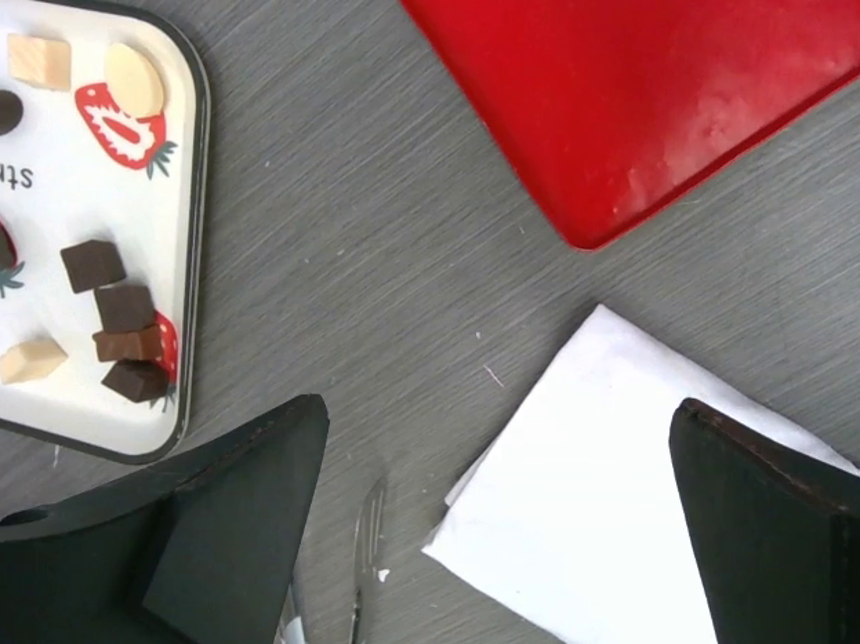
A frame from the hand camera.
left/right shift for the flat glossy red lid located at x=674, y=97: Right by 8.6 cm.
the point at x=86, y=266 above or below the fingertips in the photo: Above.
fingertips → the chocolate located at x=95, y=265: 31.3 cm.
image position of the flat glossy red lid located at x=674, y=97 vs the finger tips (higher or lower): Higher.
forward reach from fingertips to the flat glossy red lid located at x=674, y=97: 19.3 cm.
